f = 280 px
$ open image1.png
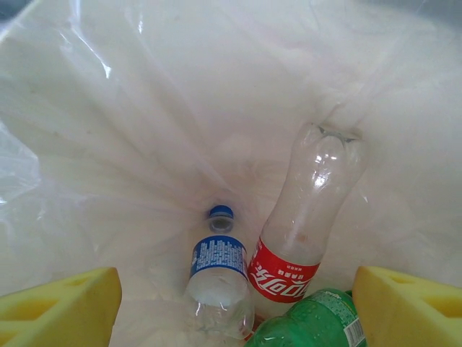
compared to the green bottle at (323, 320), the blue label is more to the left in this shot.
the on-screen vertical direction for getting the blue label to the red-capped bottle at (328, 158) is up
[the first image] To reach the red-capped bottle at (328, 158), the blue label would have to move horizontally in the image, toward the right.
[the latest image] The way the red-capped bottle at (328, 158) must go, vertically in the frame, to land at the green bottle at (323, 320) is down.
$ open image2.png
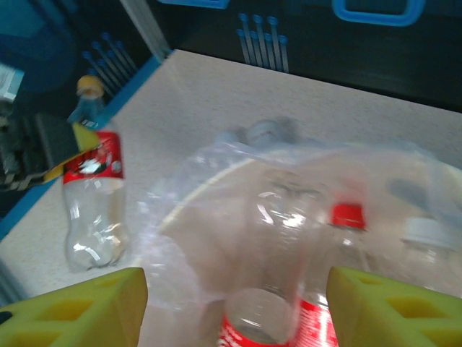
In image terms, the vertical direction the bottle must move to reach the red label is up.
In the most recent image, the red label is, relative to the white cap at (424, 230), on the left.
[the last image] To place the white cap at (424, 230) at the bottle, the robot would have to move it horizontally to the left in the image.
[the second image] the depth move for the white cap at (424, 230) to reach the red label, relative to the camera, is farther
